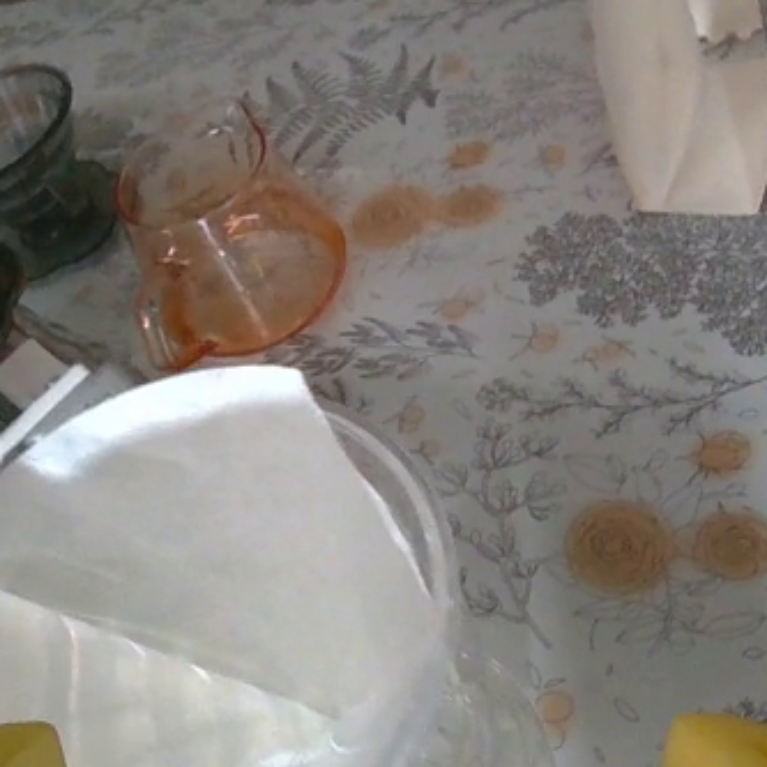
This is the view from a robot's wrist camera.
Q1. Should you shift left or right to be lined up with the filter near (185, 556)?
A1. left

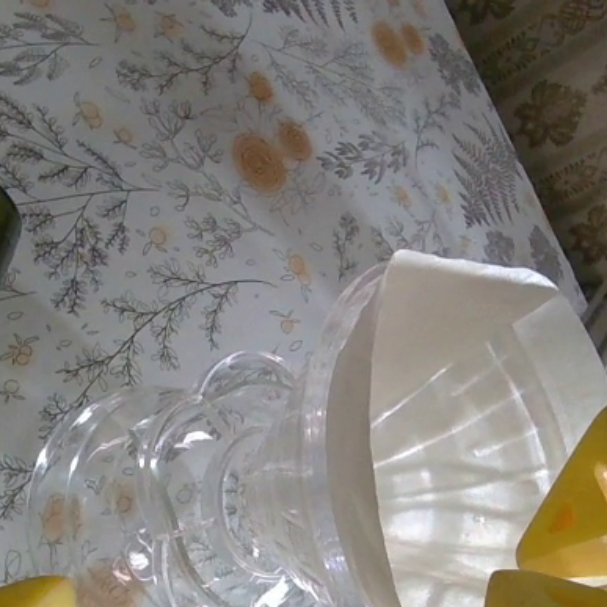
Q2. Should you shift left or right to be lined up with the paper filter near (454, 408)?
A2. right

